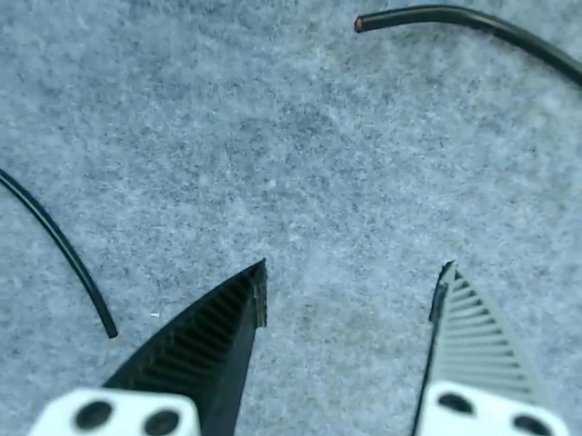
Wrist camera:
[request] What depth would a depth sensor at the camera report for point [504, 208]? Reply in plain English.
[reply] It's about 0.140m away.
[request] Find the distance between point [23, 317] and the camera. Reply in plain English.
[reply] 0.156m or so.
[request] Guess how far point [478, 63] is from the lens. Reply in plain English.
[reply] 0.129m from the camera.
[request] Point [23, 317] from point [478, 63], distance? Reply in plain English.
[reply] About 0.184m, straight-line.
[request] how far away is point [380, 410] from the camera in this shot
Reply in plain English.
[reply] 0.162m from the camera.
[request] what depth is point [86, 351] at
Reply in plain English.
[reply] Estimated at 0.159m.
